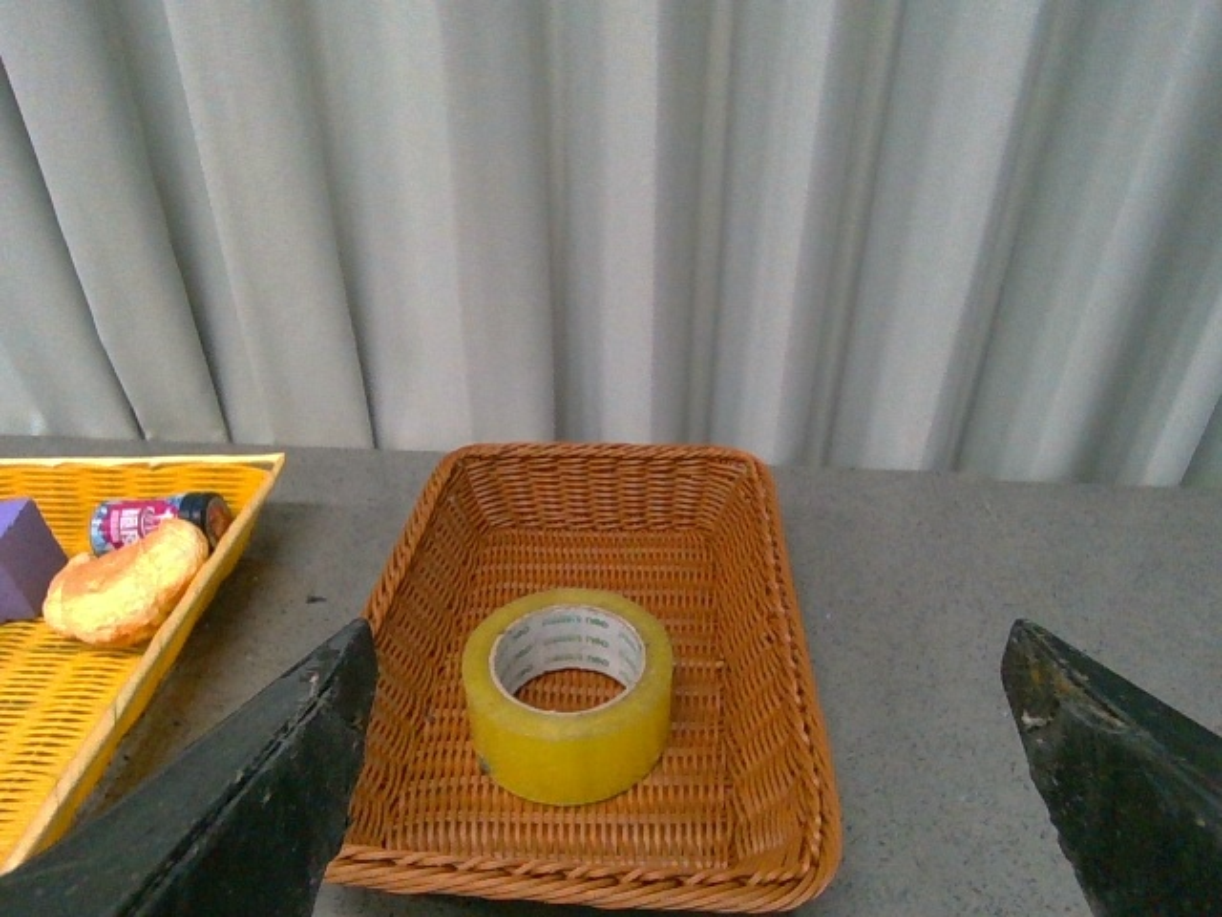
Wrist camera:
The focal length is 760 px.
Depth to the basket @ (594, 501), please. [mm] Maybe 589 millimeters.
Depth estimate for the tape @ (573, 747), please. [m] About 0.357 meters.
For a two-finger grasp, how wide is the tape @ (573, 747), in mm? It measures about 102 millimeters.
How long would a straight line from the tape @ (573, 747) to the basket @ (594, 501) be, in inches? Just about 10.0 inches.
